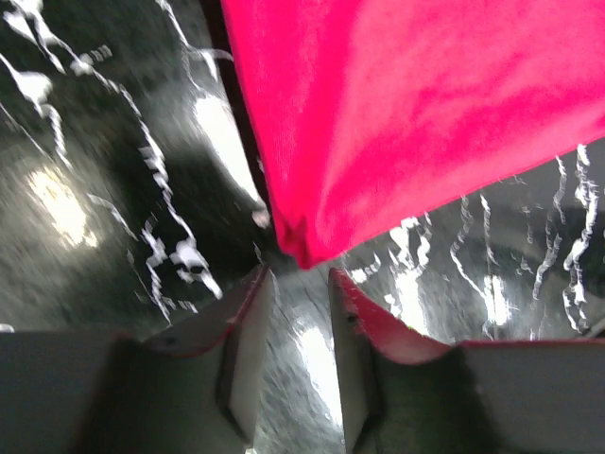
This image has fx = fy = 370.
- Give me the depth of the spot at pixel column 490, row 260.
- Roughly 210 mm.
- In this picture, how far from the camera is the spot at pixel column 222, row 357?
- That's 75 mm.
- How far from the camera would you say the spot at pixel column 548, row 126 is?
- 179 mm or so.
